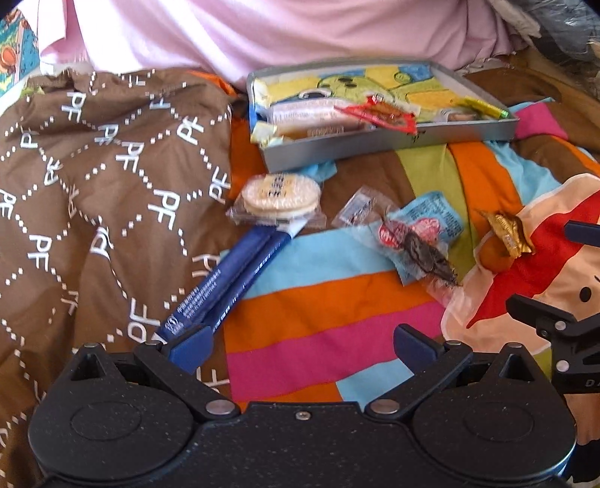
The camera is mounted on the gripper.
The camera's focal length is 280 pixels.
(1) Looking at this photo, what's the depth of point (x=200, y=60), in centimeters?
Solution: 35.1 cm.
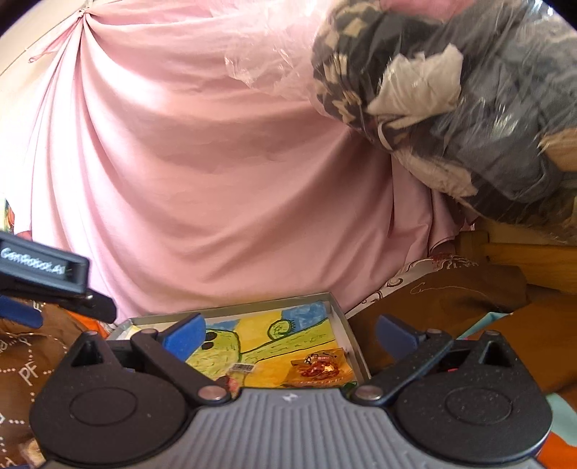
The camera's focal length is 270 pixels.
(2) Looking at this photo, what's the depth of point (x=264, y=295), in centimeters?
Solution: 40.0 cm.
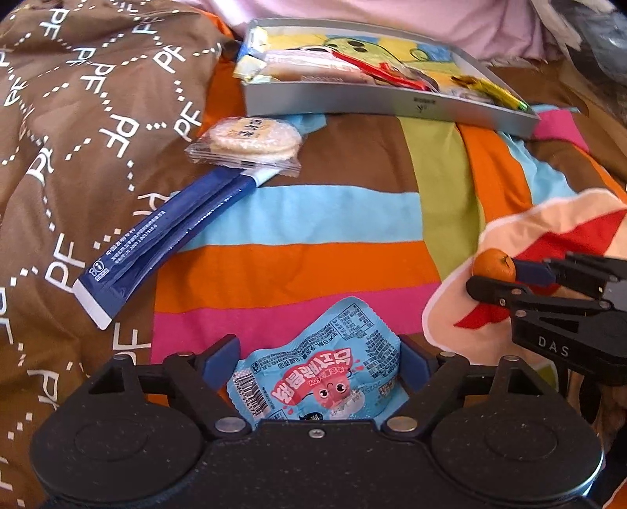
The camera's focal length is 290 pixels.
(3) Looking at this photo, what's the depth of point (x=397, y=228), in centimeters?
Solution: 22.0 cm.
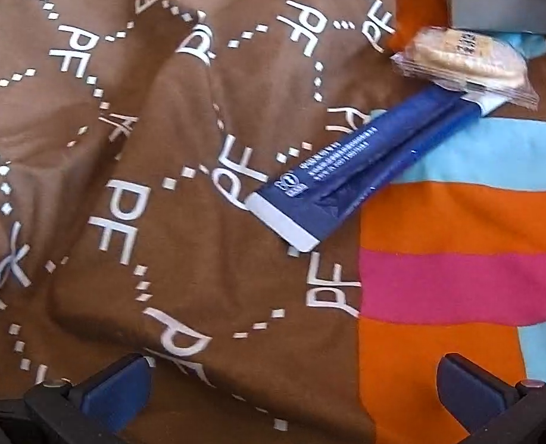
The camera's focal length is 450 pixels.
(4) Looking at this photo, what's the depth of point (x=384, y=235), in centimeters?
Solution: 21.1 cm.
